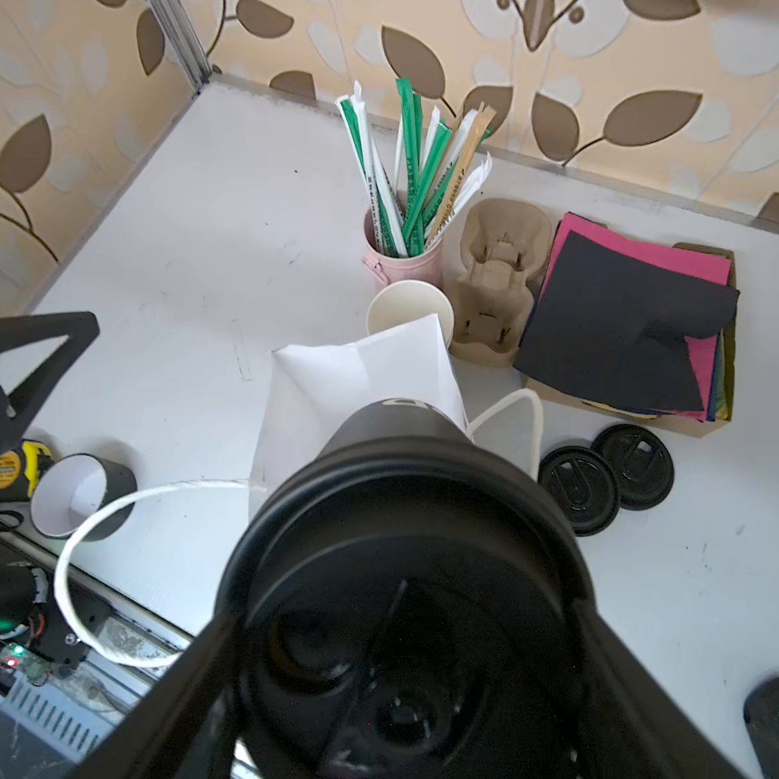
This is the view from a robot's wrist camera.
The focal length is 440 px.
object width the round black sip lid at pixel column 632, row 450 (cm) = 6.3
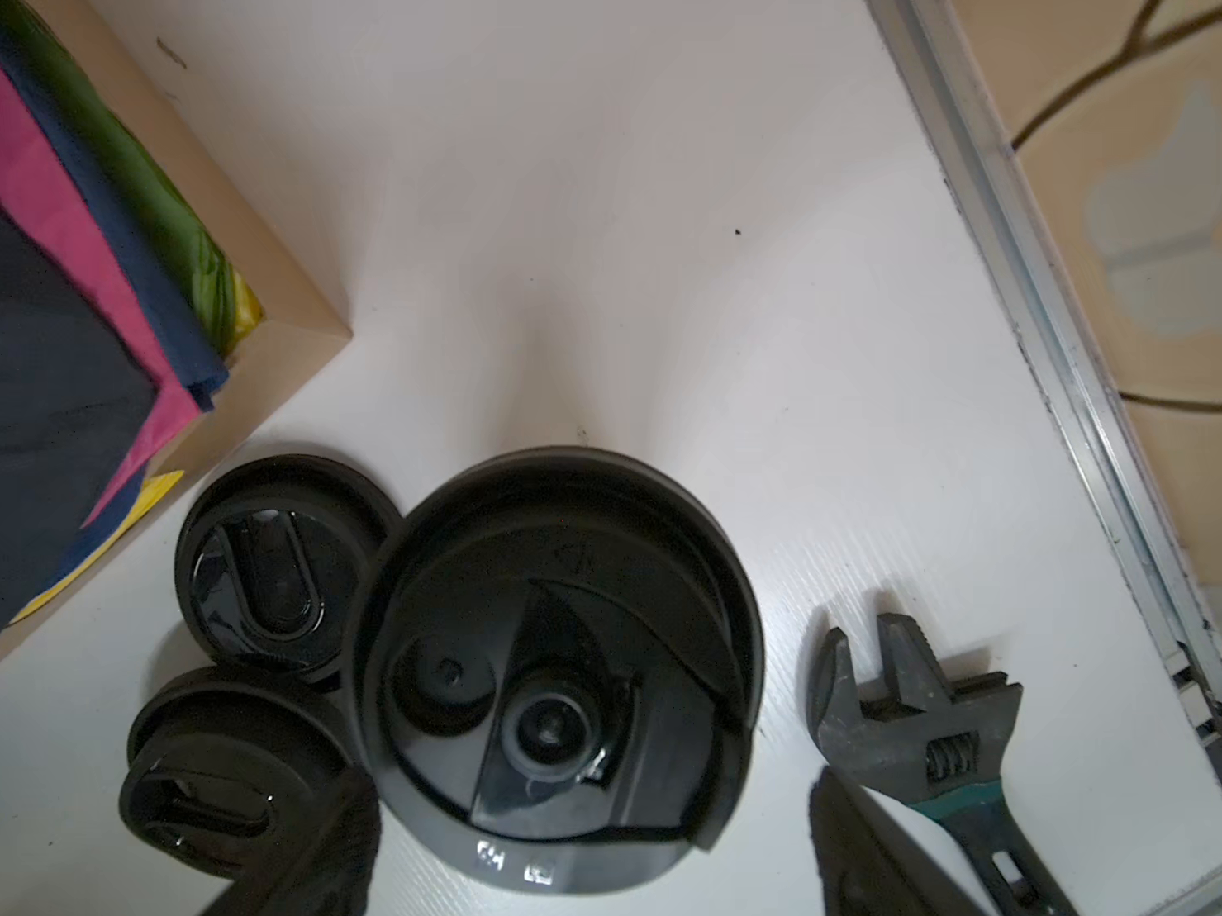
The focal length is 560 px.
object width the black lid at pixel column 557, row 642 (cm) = 8.0
